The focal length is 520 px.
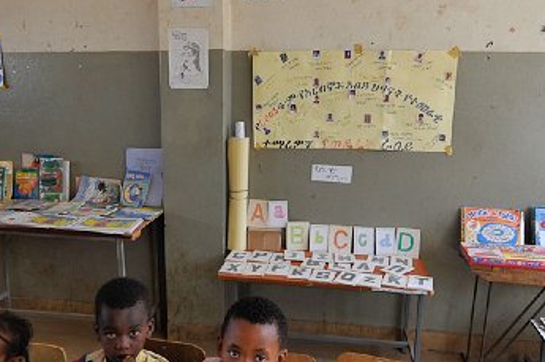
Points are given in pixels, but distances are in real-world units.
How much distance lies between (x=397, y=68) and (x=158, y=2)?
1404mm

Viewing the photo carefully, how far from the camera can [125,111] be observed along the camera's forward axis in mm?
3201

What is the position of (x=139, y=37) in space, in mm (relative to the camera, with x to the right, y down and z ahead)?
(-816, -882, 3093)

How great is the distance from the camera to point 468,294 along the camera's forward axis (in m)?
3.09

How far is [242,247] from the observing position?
122 inches

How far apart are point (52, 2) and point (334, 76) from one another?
1.80 metres

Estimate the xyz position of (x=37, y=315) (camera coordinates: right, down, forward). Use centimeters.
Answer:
(-159, 90, 345)

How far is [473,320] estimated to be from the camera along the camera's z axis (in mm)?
3097

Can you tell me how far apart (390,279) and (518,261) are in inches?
24.7

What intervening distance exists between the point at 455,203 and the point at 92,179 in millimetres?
2239

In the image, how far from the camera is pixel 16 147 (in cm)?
336

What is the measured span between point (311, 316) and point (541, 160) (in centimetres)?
161

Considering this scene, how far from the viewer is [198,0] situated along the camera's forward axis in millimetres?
2807

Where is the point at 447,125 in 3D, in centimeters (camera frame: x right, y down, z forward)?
(97, -32, 291)

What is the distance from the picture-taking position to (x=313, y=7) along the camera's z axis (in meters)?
2.87

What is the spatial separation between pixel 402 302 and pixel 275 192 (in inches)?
39.8

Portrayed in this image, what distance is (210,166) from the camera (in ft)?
9.83

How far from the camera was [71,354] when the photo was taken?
9.99 ft
